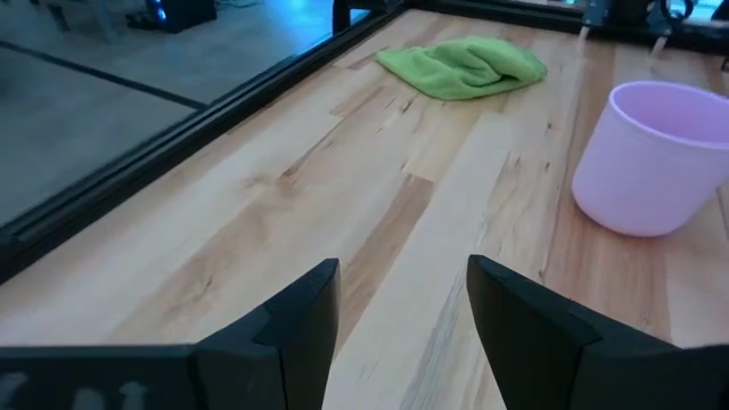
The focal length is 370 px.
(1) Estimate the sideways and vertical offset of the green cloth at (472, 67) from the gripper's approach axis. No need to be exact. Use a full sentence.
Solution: The sideways and vertical offset from the gripper's axis to the green cloth at (472, 67) is 11 centimeters to the right and 6 centimeters up.
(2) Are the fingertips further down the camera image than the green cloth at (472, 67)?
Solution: Yes.
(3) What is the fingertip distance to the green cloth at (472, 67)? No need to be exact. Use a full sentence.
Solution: The green cloth at (472, 67) lies roughly 38 centimeters from the fingertips.
